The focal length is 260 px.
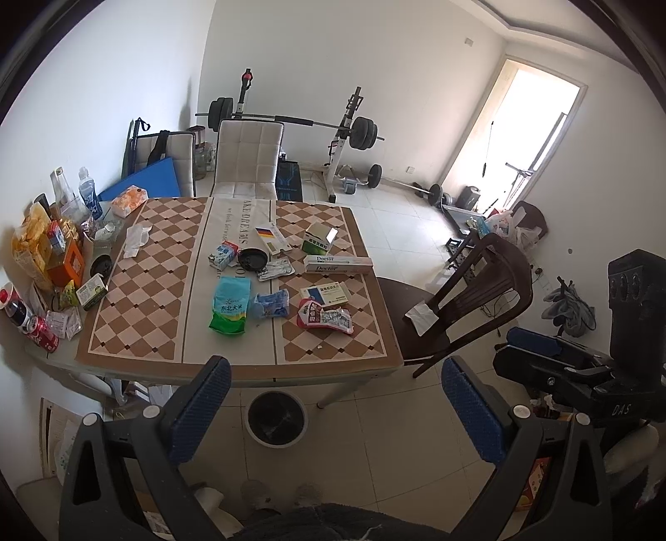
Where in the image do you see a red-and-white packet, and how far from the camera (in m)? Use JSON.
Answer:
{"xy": [325, 318], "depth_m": 0.598}

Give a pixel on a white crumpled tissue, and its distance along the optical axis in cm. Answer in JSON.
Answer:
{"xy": [135, 239], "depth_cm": 59.4}

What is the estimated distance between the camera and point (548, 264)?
160.8 cm

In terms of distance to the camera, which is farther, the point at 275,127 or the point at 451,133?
the point at 451,133

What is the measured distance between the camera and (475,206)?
319.3 centimetres

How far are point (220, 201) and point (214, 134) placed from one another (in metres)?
1.772

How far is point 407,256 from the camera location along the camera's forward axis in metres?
2.160

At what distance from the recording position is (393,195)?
2834 millimetres

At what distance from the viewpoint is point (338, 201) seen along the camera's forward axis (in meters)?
2.401

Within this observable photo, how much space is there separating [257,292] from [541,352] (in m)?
0.604

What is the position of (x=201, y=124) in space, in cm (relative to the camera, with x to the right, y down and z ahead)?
(-131.2, -157.2, 190.6)

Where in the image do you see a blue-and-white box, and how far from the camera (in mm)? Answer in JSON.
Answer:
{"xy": [327, 293], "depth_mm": 669}

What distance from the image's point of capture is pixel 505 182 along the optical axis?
2909 mm

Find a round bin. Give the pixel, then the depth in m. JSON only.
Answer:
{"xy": [276, 418], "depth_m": 0.980}

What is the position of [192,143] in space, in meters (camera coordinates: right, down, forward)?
(-0.703, -0.691, 0.981)

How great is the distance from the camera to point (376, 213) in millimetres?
2465

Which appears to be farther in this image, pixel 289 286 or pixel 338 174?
pixel 338 174

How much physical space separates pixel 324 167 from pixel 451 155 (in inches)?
63.75

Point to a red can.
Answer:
(42, 339)

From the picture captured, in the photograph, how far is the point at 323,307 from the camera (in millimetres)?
639

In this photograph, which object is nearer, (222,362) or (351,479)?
(222,362)

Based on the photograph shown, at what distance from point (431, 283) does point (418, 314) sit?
98.9 centimetres

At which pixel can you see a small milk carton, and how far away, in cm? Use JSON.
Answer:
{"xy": [223, 254], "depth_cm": 64.1}
